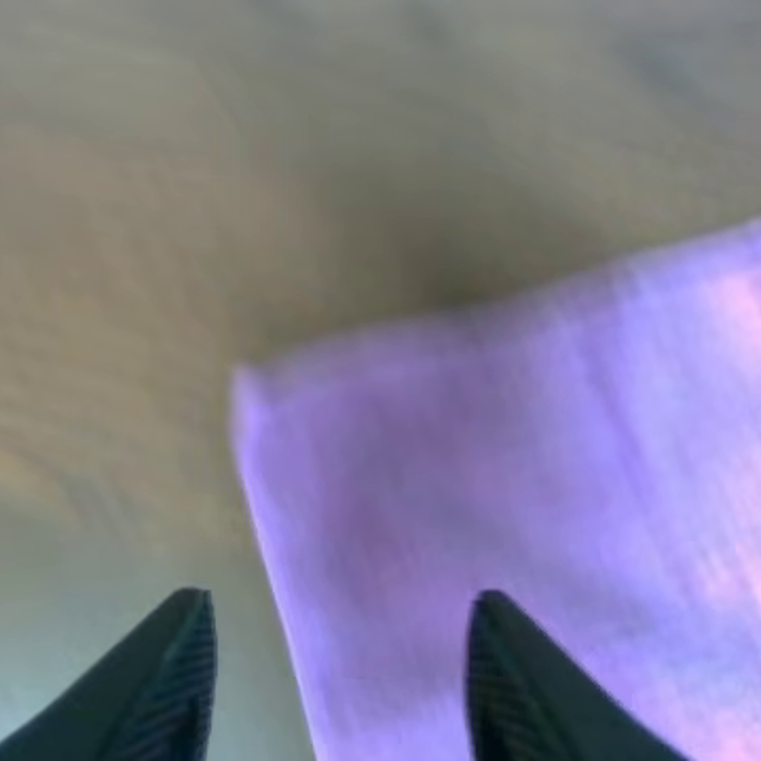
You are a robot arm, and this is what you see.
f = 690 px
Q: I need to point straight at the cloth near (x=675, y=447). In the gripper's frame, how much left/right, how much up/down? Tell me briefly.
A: Go 133 mm to the right and 68 mm down.
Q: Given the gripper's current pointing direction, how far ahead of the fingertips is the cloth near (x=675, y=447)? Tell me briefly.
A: Roughly 158 mm ahead of the tips.
